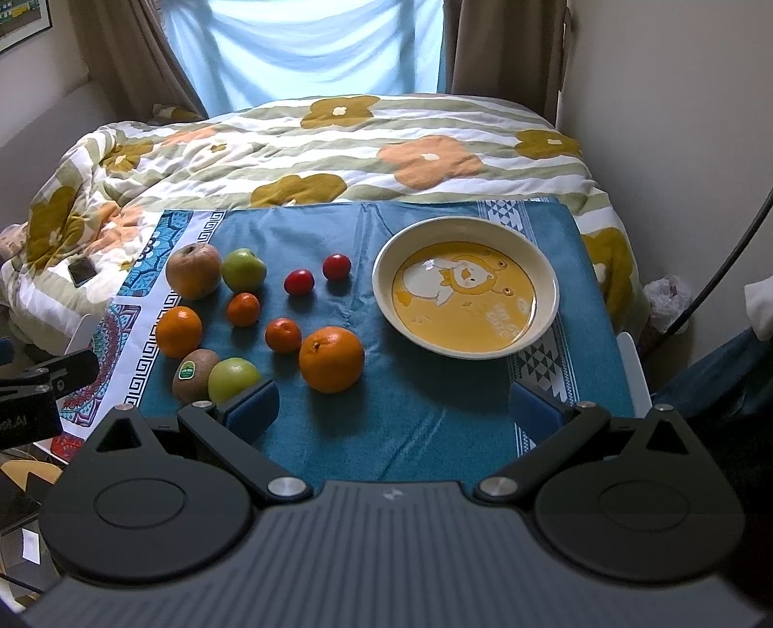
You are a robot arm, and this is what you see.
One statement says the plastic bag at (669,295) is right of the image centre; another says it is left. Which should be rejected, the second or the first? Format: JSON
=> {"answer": "the second"}
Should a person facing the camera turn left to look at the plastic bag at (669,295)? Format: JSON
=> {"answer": "yes"}
